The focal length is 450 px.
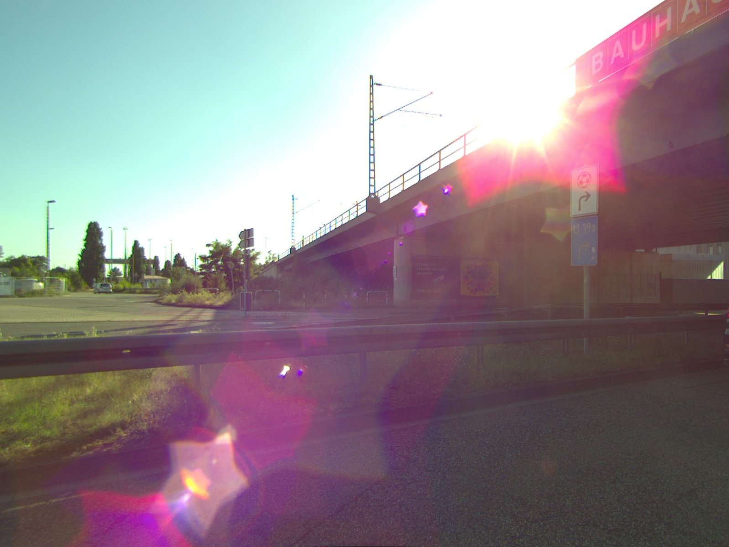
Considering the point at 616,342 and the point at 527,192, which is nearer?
the point at 616,342

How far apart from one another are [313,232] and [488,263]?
2581 centimetres

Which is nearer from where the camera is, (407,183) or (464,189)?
(464,189)

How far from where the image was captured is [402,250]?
3054 centimetres

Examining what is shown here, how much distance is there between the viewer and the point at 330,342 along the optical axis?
16.6ft

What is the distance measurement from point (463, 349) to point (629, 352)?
289 cm

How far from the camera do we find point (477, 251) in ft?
109

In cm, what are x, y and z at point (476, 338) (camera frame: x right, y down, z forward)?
(156, 86, 622)

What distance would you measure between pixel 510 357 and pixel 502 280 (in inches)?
1115

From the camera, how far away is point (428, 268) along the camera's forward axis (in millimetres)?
31192

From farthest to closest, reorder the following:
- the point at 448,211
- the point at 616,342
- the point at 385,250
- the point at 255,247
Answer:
the point at 255,247 > the point at 385,250 > the point at 448,211 > the point at 616,342

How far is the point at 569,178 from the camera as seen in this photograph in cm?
881

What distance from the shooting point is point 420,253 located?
31.0m

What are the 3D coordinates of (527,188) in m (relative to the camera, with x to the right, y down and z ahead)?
(6.65, -3.34, 18.20)

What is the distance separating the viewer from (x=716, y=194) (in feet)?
61.3

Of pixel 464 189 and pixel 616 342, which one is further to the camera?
pixel 464 189

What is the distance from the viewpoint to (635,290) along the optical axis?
133ft

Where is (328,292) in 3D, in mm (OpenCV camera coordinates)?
(-2631, 1319, 32880)

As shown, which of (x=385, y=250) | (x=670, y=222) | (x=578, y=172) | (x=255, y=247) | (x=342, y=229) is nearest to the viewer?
(x=578, y=172)

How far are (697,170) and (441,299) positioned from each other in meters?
18.7

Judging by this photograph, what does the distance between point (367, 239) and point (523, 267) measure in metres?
13.0

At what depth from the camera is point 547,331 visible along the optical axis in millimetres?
6976

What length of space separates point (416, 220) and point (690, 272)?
1333 inches
